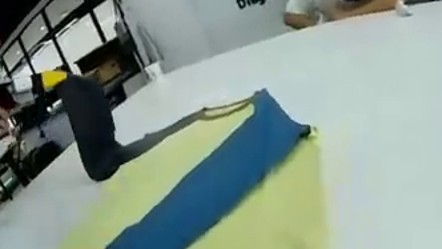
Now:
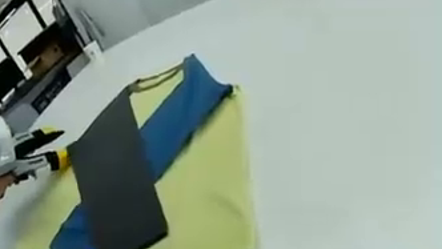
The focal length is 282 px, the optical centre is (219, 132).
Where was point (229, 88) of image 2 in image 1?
[307, 129]
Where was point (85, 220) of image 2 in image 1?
[139, 244]
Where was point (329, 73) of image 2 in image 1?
[408, 123]
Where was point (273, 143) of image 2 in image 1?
[355, 191]
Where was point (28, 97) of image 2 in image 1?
hidden
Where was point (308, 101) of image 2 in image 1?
[389, 151]
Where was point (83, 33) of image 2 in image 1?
[142, 54]
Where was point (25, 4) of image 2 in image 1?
[88, 16]
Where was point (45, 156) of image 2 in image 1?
moved
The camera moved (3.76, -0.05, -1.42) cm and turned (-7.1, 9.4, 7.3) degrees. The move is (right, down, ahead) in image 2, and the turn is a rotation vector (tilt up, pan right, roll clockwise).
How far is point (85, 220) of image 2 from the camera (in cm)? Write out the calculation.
In image 1: (139, 244)
Lens distortion: too large to triangulate
Depth ≈ 30.6 cm
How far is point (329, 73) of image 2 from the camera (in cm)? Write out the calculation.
In image 1: (408, 123)
Lens distortion: too large to triangulate
Depth ≈ 33.5 cm
